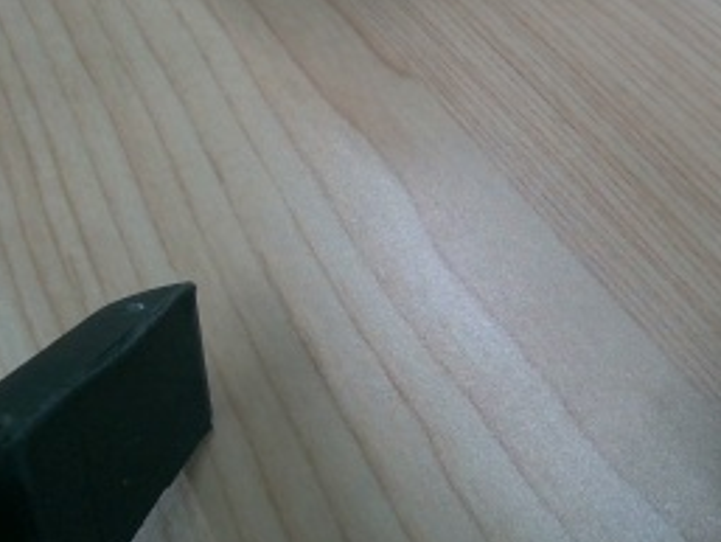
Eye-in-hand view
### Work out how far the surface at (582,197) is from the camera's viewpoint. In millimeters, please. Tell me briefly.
The surface at (582,197) is at a depth of 108 mm.

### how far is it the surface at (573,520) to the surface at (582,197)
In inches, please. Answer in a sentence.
Between the surface at (573,520) and the surface at (582,197), the distance is 2.2 in.

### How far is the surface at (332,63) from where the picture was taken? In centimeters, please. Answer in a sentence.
In camera coordinates, the surface at (332,63) has a depth of 13.0 cm.

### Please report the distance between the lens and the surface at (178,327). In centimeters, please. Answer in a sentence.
The surface at (178,327) appears at a camera distance of 7.6 cm.

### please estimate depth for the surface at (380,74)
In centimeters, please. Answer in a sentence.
Seen from the camera, the surface at (380,74) lies at a depth of 12.7 cm.

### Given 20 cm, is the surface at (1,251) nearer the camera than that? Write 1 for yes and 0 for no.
1

